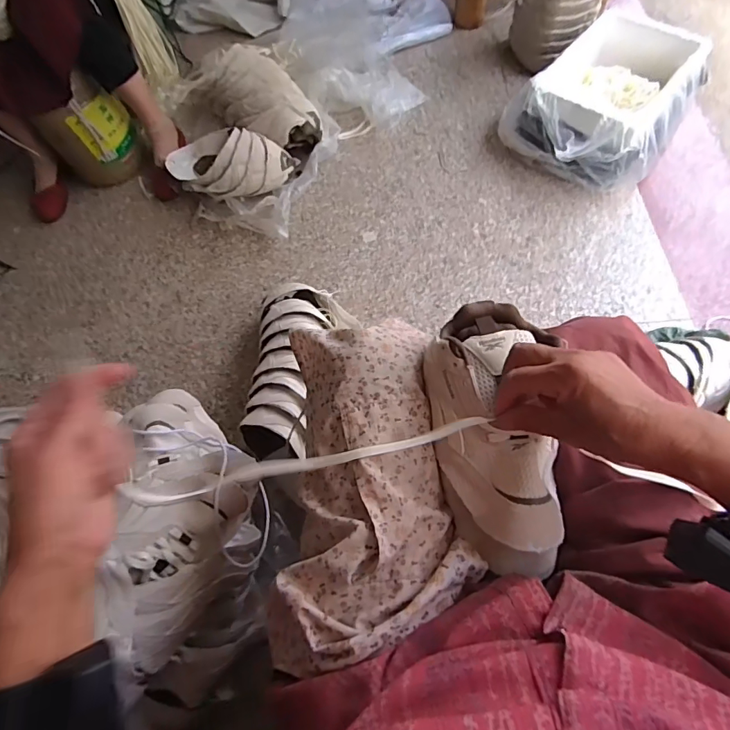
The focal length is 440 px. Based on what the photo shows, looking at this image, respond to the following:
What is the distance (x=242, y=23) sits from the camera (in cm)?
135.4

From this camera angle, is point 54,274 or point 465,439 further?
point 54,274

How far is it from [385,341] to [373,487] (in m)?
0.143

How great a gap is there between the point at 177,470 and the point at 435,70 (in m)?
1.271

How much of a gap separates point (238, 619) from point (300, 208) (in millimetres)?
863

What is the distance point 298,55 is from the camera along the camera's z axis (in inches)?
48.90

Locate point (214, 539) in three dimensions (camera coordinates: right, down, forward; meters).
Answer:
(-0.190, 0.219, 0.567)

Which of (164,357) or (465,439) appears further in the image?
(164,357)

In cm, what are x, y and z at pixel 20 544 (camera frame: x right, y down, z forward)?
(-19.9, 10.3, 26.0)

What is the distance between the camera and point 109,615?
1.653 ft

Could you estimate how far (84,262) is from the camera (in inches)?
41.99

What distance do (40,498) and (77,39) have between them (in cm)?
106.4

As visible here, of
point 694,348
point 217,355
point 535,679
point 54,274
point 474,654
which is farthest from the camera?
point 54,274

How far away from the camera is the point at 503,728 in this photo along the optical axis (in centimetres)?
20.3

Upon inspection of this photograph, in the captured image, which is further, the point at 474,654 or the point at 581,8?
the point at 581,8

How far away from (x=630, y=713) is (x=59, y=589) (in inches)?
12.16

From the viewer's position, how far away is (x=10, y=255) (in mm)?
1087

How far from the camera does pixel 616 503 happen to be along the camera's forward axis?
364 millimetres

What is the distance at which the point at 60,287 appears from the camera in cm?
102.9

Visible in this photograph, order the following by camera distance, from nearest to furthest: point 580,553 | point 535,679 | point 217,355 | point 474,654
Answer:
point 535,679 < point 474,654 < point 580,553 < point 217,355

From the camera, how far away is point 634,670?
9.87 inches

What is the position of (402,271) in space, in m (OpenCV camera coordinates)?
(0.083, -0.209, 0.976)

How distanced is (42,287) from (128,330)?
0.267m
